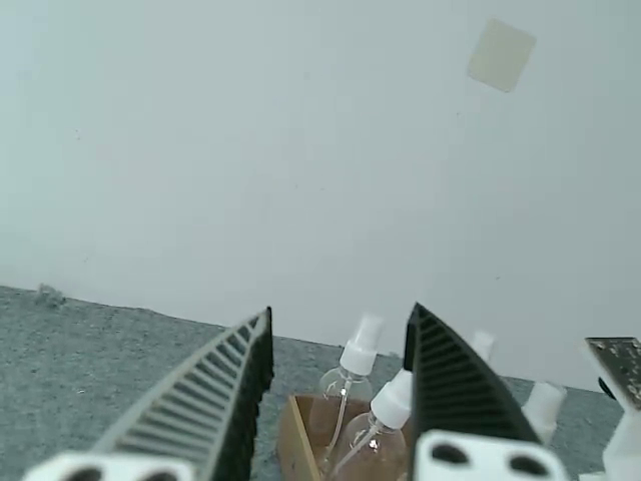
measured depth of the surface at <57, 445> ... 32.9 centimeters
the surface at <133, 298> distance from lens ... 55.0 centimeters
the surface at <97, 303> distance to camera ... 52.7 centimeters
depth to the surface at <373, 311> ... 60.5 centimeters
